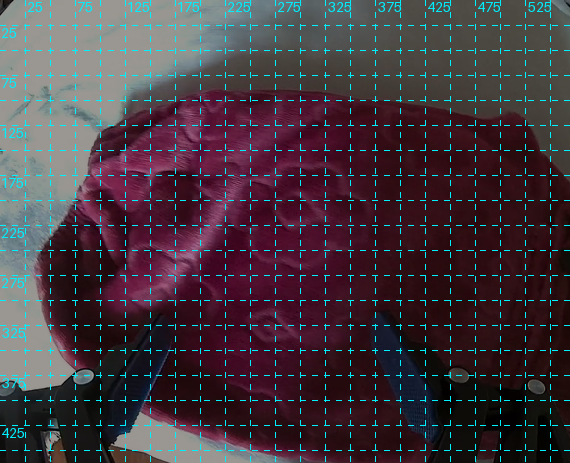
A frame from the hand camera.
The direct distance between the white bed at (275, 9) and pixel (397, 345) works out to 32.7 cm.
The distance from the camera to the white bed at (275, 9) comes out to 26.0 cm.
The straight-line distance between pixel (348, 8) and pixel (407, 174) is 21.1 cm.
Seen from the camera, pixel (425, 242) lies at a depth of 19.6 cm.
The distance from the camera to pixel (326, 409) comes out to 17.6 cm.
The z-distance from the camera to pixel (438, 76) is 24.7 cm.
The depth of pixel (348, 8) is 25.7 cm.
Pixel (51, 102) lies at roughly 26.1 cm from the camera.
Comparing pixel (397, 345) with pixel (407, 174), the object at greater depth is pixel (407, 174).
